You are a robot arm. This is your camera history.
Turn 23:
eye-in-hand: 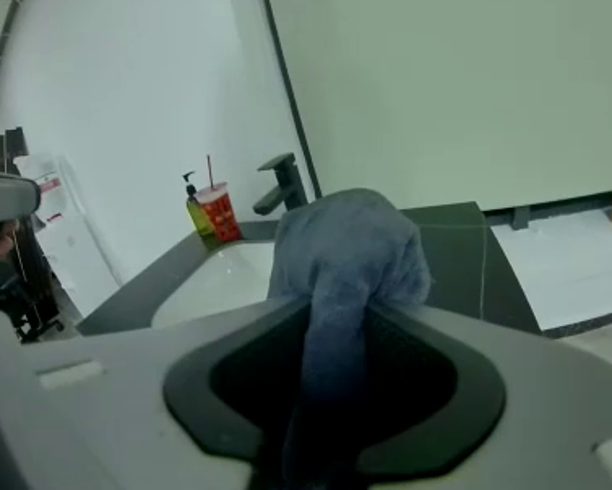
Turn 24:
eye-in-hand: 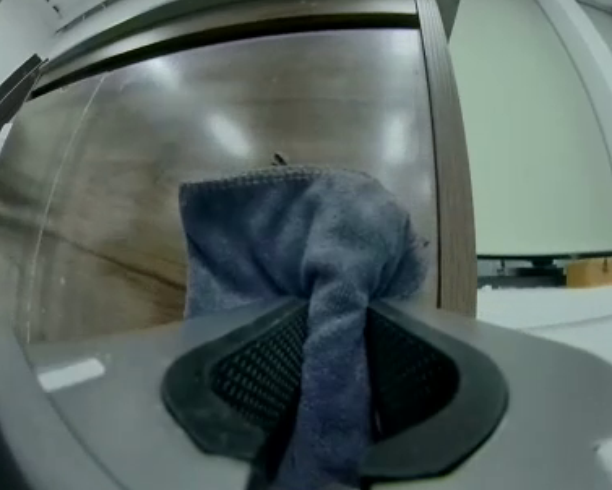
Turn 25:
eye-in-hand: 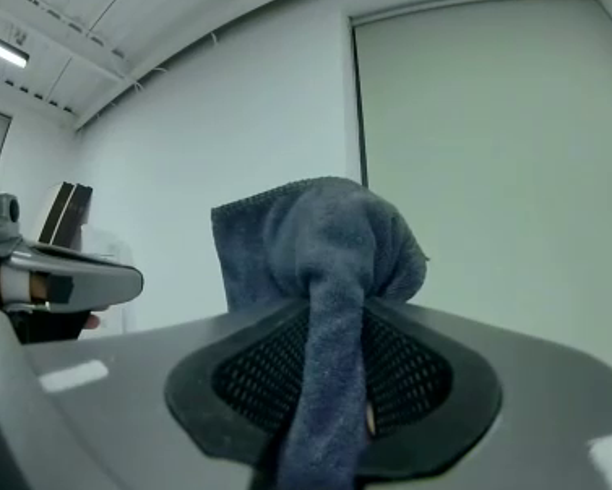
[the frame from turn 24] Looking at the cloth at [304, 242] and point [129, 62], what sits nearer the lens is the cloth at [304, 242].
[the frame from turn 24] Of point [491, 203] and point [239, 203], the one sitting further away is point [491, 203].
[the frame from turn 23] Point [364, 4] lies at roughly four hundred fifty-eight millimetres from the camera.
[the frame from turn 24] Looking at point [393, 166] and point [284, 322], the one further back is point [393, 166].
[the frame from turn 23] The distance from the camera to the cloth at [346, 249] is one hundred one millimetres.
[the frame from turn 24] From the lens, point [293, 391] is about one hundred seven millimetres away.
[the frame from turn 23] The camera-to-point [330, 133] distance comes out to seven hundred fifty-three millimetres.
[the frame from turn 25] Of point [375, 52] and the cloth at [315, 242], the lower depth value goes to the cloth at [315, 242].
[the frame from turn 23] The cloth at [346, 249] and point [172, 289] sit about five hundred nine millimetres from each other.
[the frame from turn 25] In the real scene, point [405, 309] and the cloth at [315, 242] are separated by forty-five millimetres, point to point.
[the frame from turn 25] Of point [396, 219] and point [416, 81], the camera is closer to point [396, 219].
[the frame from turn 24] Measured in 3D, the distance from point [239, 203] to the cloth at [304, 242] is forty millimetres.
